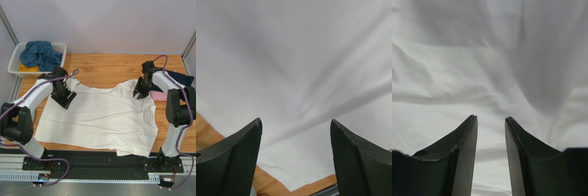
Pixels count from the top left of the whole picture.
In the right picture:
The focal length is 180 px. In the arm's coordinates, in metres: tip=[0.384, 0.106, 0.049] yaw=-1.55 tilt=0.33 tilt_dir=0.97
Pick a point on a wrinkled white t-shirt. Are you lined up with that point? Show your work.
Wrinkled white t-shirt: at (482, 61)
Going straight down, the gripper lands at: (499, 92)
Gap right in the picture ~ -0.016 m
Gap up in the picture ~ 0.032 m
Picture right, in the arm's axes = (cos(yaw), sin(yaw)) = (cos(-1.55), sin(-1.55)) = (0.021, -1.000)
Picture up, in the arm's axes = (-sin(yaw), cos(yaw)) = (1.000, 0.021)
Move = gap right * picture right + gap up * picture up = -0.016 * (0.021, -1.000) + 0.032 * (1.000, 0.021) = (0.032, 0.017) m
Goal = tip + move = (0.384, 0.106) + (0.032, 0.017) = (0.416, 0.123) m
Distance to move = sqrt(0.032**2 + 0.017**2) = 0.036 m
Lined up (within 0.02 m)? 0.036 >= 0.02, so no
